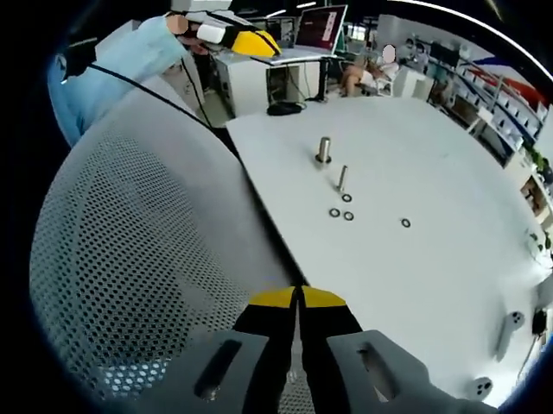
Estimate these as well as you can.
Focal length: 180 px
Input: how far away is the thicker metal post located at column 324, row 150 from the camera in this shot
Give it in centimetres.
Output: About 34.8 centimetres
Input: Estimate the distance that separates the thicker metal post located at column 324, row 150 and the white table located at column 416, row 285. Give it in centimetres.
Output: About 30.4 centimetres
Input: From where this photo was taken, how far away is the white table located at column 416, row 285, in centimetres?
Output: About 22.2 centimetres
